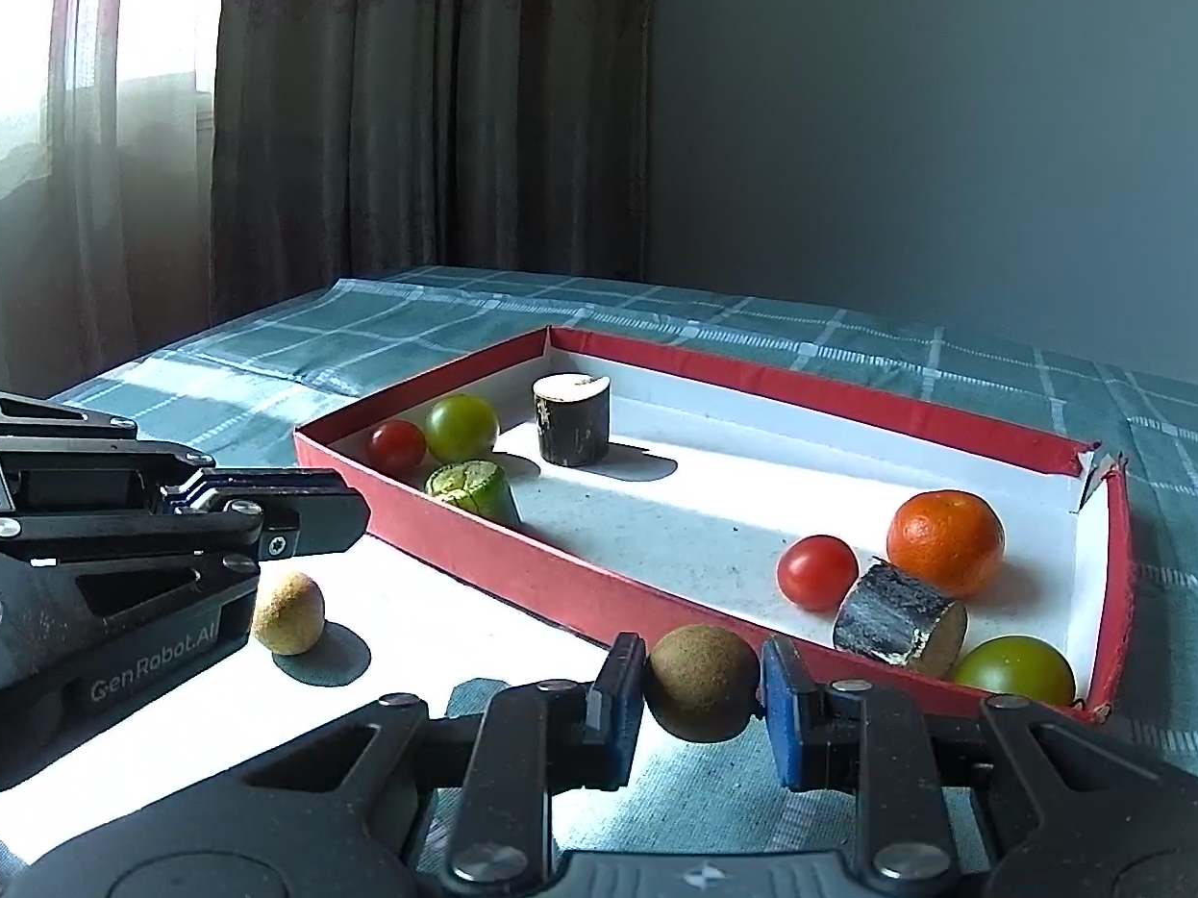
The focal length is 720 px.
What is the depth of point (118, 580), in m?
0.091
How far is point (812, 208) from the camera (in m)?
1.181
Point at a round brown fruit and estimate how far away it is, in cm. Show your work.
Location: (704, 683)
Edge pixels: (701, 625), (701, 743)
Apparent size = 743 - 625 = 118 px
Physical size ~ 2.3 cm
Distance = focal length * physical size / apparent size = 720 * 2.3 / 118 = 14.0 cm
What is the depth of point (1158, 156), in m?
0.813
